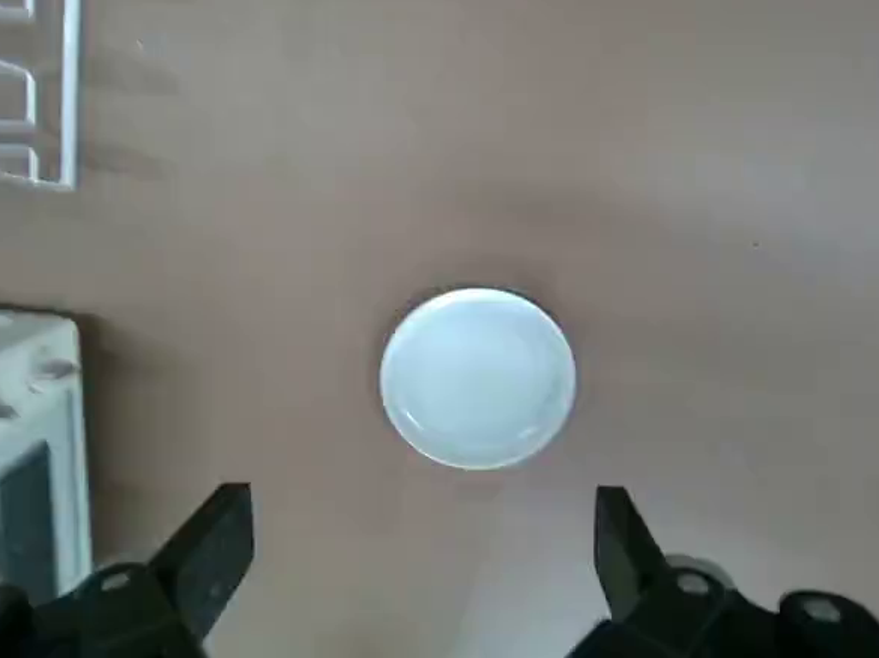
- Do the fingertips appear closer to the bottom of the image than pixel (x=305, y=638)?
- no
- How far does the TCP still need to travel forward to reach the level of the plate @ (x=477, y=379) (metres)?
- around 0.410 metres
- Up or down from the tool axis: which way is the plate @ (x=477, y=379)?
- down
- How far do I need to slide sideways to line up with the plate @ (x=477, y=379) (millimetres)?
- 20 millimetres to the right
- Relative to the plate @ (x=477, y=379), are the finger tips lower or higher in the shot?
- lower
